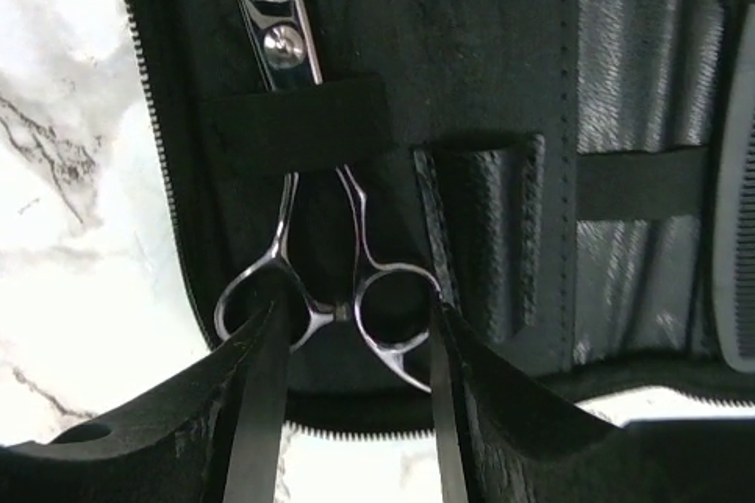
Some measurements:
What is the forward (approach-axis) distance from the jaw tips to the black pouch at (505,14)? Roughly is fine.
4 centimeters
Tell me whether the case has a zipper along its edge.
Yes, a zipper runs along the edge of the case.
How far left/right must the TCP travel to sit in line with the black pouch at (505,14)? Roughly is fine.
3 centimeters right
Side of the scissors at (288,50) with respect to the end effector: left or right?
Left
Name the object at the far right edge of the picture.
A grey comb
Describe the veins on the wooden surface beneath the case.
The surface is not wooden; it is white and marble-patterned, with dark veins.
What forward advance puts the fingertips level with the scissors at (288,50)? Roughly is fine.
3 centimeters
